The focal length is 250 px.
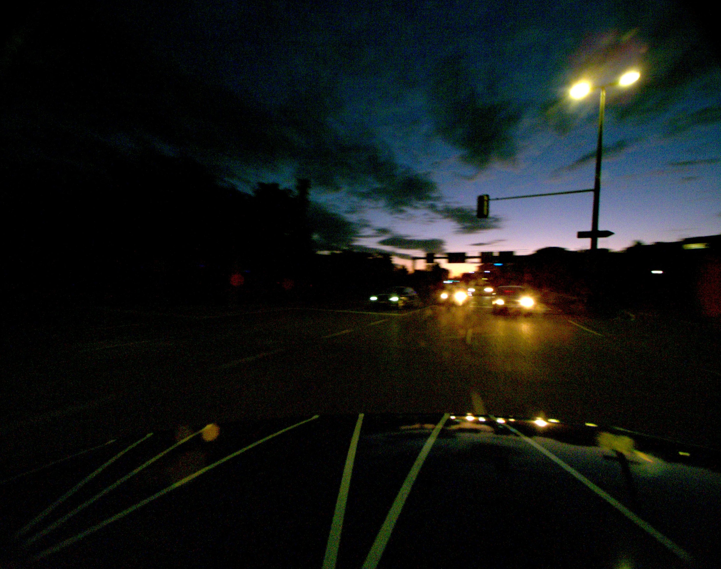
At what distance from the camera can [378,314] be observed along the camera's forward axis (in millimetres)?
14108

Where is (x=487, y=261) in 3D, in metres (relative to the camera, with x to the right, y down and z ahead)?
(25.06, -5.21, 50.65)

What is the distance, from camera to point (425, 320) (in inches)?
464

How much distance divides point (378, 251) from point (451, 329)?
40.0 metres

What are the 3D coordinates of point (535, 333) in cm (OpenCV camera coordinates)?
(604, 159, 881)

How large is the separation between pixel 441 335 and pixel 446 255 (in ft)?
158

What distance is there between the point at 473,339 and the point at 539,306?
15636mm

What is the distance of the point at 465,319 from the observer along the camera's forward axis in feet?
39.6

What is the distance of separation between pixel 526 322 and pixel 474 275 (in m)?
30.8

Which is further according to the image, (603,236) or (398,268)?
(398,268)

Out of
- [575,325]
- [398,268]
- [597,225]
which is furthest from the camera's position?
[398,268]

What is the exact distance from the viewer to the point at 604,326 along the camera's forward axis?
1011cm

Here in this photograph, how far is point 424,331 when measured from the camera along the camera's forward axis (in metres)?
8.99

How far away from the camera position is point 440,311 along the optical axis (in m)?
15.7

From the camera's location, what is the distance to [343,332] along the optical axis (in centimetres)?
871

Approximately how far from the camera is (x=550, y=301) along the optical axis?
20.3m

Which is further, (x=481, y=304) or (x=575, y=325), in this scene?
(x=481, y=304)

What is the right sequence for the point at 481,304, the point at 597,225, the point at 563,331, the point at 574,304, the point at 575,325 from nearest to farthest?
the point at 563,331, the point at 575,325, the point at 597,225, the point at 574,304, the point at 481,304

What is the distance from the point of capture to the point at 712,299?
72.6 ft

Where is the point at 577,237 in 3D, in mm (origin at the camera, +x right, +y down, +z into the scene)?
(10715, -2487, 12569)

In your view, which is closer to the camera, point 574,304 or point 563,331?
point 563,331

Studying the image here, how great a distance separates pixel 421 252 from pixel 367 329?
161 ft

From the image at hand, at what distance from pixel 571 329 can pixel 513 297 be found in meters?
3.79
